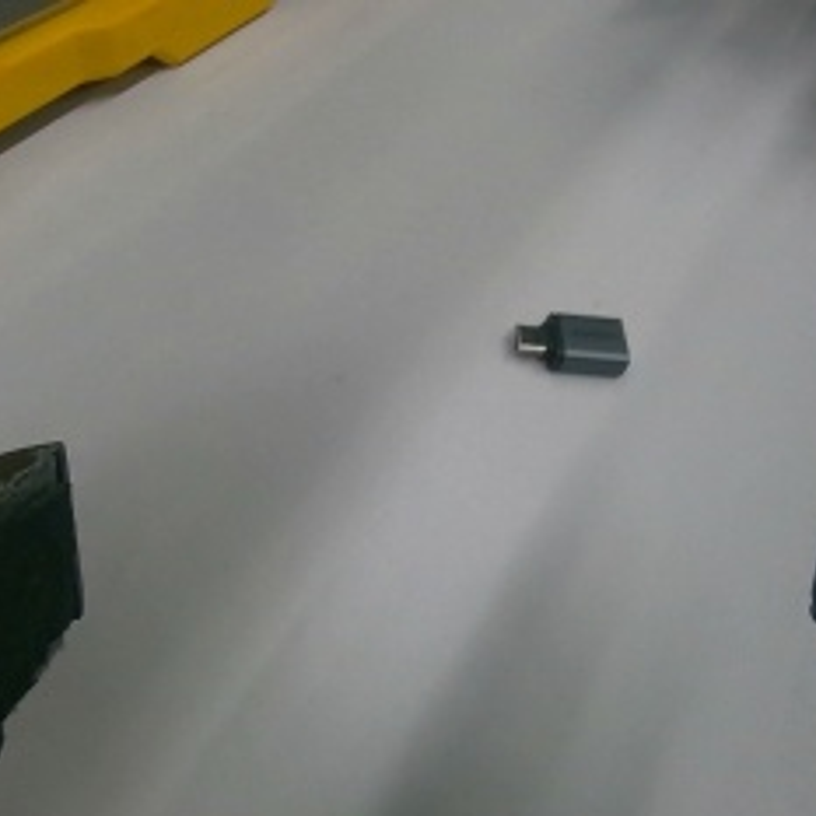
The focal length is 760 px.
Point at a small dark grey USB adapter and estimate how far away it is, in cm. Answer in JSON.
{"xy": [576, 341], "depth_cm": 18.3}
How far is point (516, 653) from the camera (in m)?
0.146
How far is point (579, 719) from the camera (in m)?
0.141
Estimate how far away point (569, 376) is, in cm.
18.7
